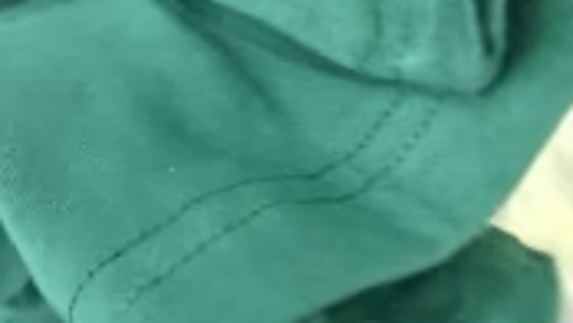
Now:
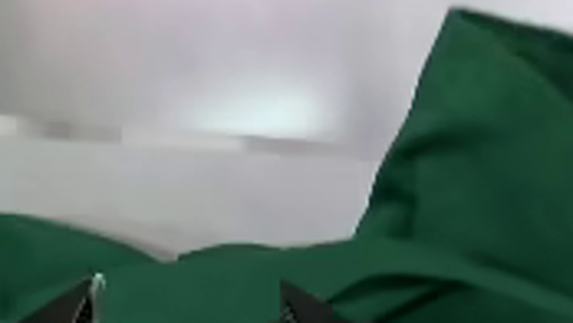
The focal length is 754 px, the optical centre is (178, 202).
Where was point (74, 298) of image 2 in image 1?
on the gripper
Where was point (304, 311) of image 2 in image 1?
on the gripper
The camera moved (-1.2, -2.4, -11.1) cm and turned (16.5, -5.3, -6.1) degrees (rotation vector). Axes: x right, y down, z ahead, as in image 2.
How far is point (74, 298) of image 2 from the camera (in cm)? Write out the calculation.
Match in image 1: it moves with the camera, so can't triangulate
Estimated depth ≈ 15.3 cm
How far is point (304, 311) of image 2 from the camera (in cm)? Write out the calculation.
Match in image 1: it moves with the camera, so can't triangulate
Estimated depth ≈ 14.8 cm
